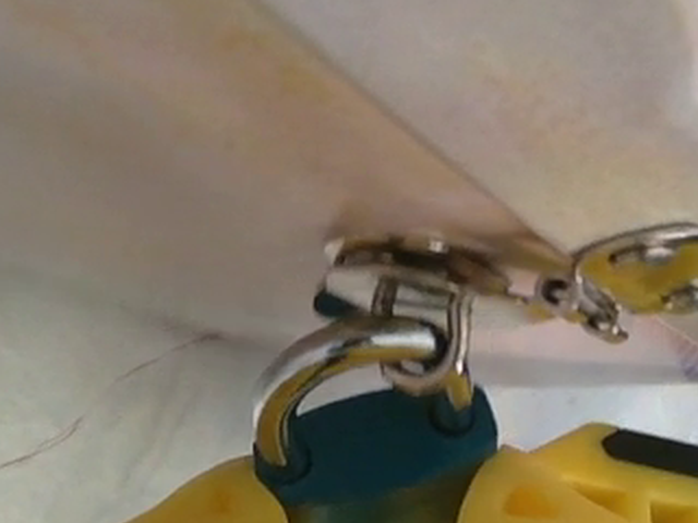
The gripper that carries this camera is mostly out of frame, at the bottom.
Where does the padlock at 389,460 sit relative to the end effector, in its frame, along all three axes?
0.1 cm to the right, 1.3 cm up, 0.5 cm back
